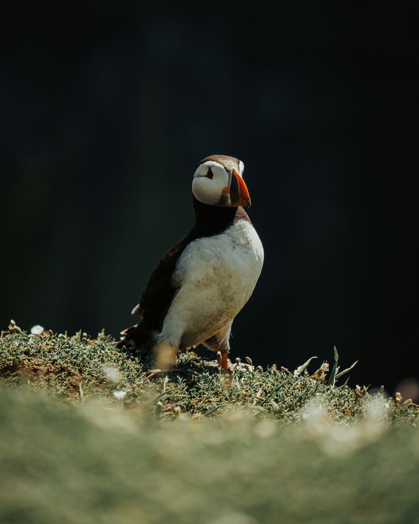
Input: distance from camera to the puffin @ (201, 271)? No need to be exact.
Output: It's roughly 72 cm from the lens.
